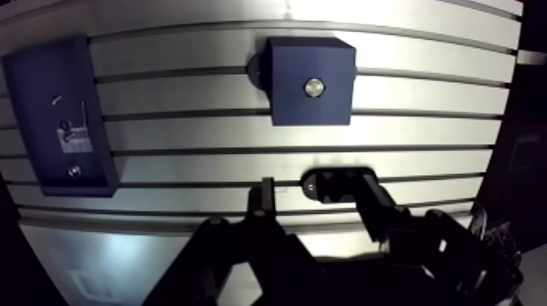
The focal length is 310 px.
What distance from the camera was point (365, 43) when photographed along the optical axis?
1.034 ft

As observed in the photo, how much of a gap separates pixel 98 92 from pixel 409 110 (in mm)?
385

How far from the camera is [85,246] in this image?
444 millimetres

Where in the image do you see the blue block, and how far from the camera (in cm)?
[289,102], 27.6 cm

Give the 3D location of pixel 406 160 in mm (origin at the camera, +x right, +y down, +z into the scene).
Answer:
(196, 6, 392)

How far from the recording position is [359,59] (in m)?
0.324

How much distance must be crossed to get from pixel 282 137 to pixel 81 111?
25.3 centimetres

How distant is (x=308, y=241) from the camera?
444 millimetres

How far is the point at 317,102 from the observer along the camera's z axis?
276mm

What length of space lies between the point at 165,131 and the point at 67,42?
166mm

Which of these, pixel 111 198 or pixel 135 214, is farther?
pixel 135 214

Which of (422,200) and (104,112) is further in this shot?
(422,200)

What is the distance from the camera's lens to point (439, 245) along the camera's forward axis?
123 mm

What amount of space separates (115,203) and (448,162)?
0.488 m

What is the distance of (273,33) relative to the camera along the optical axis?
1.019 ft

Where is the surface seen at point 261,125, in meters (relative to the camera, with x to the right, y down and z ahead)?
(0.000, -0.035, 0.364)

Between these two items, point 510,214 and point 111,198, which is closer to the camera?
point 111,198

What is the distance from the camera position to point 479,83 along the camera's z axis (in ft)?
1.113
